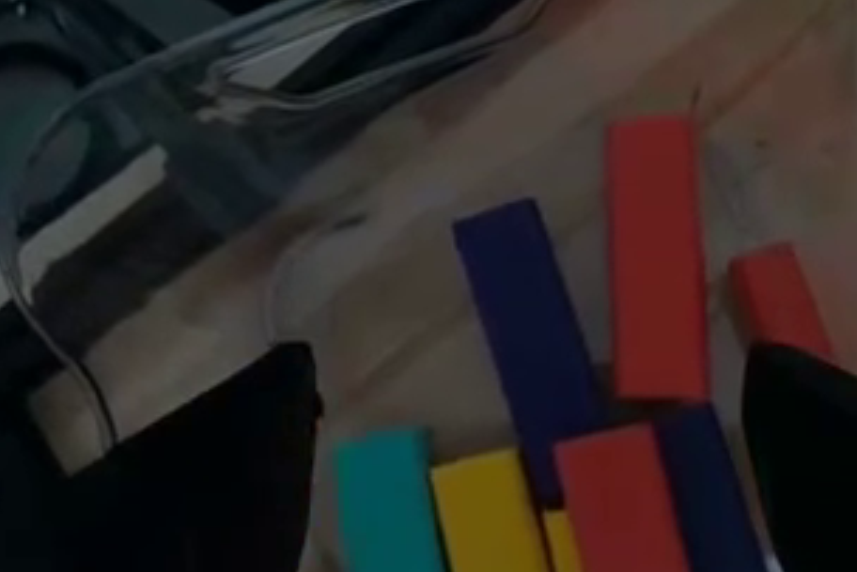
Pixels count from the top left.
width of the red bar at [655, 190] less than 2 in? Yes
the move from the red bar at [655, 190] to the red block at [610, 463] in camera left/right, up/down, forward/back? Left 0.6 in, down 2.6 in and back 1.0 in
